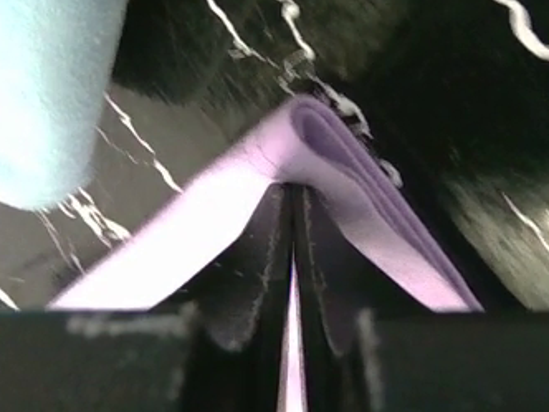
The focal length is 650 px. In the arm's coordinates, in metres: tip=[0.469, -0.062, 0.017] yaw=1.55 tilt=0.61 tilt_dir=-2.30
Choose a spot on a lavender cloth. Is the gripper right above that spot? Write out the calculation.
Lavender cloth: pixel (301, 146)
Going straight down, the gripper lands at: (303, 187)
Offset right in the image: about 0.005 m
Offset up in the image: about 0.017 m
Image right, in the arm's axes = (cos(yaw), sin(yaw)) = (cos(1.55), sin(1.55)) = (0.021, 1.000)
Image up, in the arm's axes = (-sin(yaw), cos(yaw)) = (-1.000, 0.021)
Move = offset right * image right + offset up * image up = 0.005 * (0.021, 1.000) + 0.017 * (-1.000, 0.021) = (-0.017, 0.005) m
Goal = tip + move = (0.469, -0.062) + (-0.017, 0.005) = (0.452, -0.057) m
Distance to move = sqrt((-0.017)^2 + 0.005^2) = 0.018 m
Lined up (within 0.02 m)? 0.018 < 0.02, so yes
